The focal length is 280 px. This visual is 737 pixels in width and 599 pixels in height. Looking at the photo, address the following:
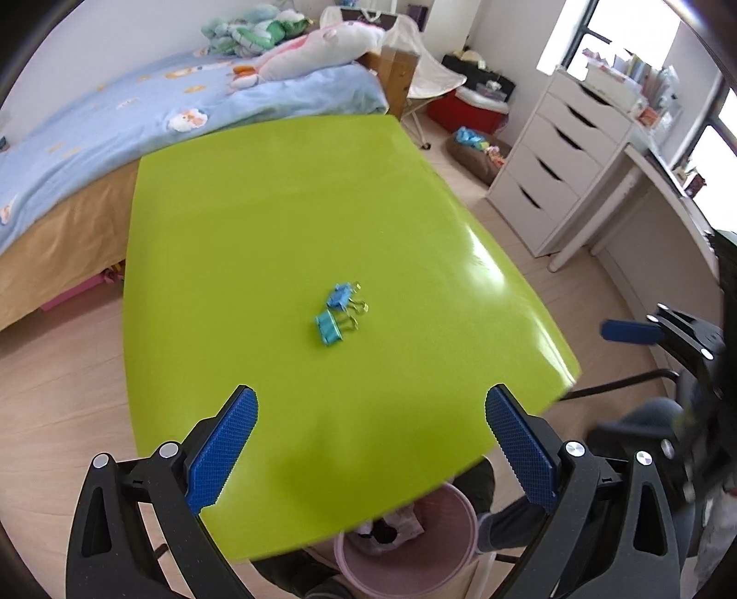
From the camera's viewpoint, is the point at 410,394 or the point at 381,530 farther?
the point at 381,530

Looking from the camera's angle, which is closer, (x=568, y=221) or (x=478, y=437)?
(x=478, y=437)

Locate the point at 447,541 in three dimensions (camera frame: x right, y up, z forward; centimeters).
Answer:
(12.8, -39.1, 35.5)

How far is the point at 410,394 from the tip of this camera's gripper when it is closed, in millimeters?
105

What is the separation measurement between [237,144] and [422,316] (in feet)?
1.274

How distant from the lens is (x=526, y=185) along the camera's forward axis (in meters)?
0.881

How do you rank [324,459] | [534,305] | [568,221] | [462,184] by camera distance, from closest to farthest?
1. [324,459]
2. [534,305]
3. [568,221]
4. [462,184]

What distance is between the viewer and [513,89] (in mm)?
1122

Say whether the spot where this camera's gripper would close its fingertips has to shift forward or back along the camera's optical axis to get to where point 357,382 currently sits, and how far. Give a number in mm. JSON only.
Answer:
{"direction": "forward", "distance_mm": 91}

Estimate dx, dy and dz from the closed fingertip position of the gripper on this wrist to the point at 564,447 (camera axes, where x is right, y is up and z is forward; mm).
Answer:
(59, -6, -66)

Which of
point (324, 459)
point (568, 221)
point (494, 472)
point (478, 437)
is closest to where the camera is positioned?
point (324, 459)

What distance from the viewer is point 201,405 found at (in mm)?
185

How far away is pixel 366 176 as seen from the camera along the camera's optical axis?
363 mm

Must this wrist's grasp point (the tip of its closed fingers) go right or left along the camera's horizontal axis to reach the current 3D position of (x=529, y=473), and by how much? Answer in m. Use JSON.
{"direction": "right", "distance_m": 0.050}

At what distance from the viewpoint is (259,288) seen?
0.246 m

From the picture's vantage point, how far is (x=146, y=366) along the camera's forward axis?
7.36 inches

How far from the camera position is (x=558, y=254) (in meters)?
0.901

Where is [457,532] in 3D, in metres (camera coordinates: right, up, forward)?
(0.139, -0.357, 0.342)

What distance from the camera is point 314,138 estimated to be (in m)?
0.394

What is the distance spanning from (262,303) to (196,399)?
0.102 meters

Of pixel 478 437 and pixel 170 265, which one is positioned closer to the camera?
pixel 478 437

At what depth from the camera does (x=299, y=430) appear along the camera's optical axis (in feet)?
0.636

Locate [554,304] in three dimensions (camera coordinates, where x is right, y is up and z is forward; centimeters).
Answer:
(65.5, 2.7, 86.8)

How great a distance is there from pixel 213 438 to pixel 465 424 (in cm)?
20.4

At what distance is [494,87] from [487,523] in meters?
1.816

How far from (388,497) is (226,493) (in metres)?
0.122

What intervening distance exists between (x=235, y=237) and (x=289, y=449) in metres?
0.216
